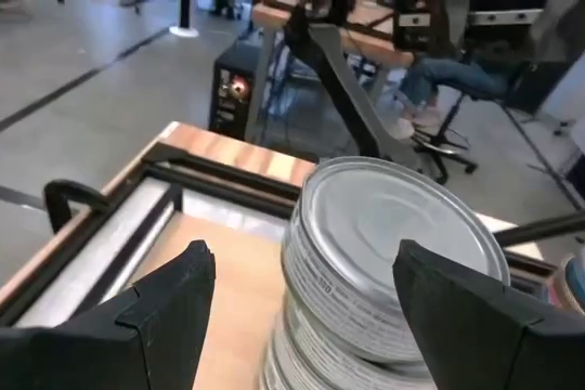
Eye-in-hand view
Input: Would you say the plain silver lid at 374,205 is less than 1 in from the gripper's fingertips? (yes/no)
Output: no
